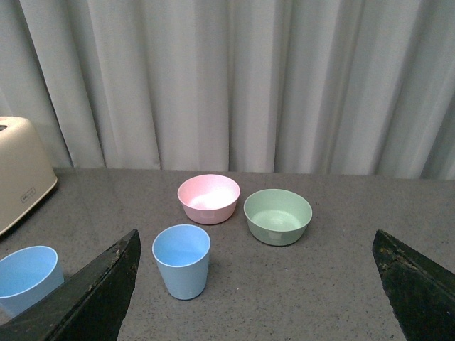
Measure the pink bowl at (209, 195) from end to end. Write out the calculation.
True size: about 11.3 cm
Edges: (179, 199), (237, 199)
Apparent size = 237 - 179 = 58 px
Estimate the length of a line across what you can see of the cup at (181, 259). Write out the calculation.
True size: about 10.1 cm
Edges: (181, 224), (181, 299)
Apparent size = 299 - 224 = 75 px
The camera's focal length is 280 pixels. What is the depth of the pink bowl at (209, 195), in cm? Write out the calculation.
Distance from the camera = focal length * true size / apparent size = 280 * 11.3 / 58 = 54.6 cm
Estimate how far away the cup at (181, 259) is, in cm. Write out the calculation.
Distance from the camera = focal length * true size / apparent size = 280 * 10.1 / 75 = 37.7 cm
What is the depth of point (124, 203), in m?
0.59
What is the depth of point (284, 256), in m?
0.46
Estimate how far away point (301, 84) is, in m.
0.62
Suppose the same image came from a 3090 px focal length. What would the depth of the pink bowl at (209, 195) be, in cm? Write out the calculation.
Distance from the camera = focal length * true size / apparent size = 3090 * 11.3 / 58 = 602.0 cm
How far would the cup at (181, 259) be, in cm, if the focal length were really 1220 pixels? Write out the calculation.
Distance from the camera = focal length * true size / apparent size = 1220 * 10.1 / 75 = 164.3 cm
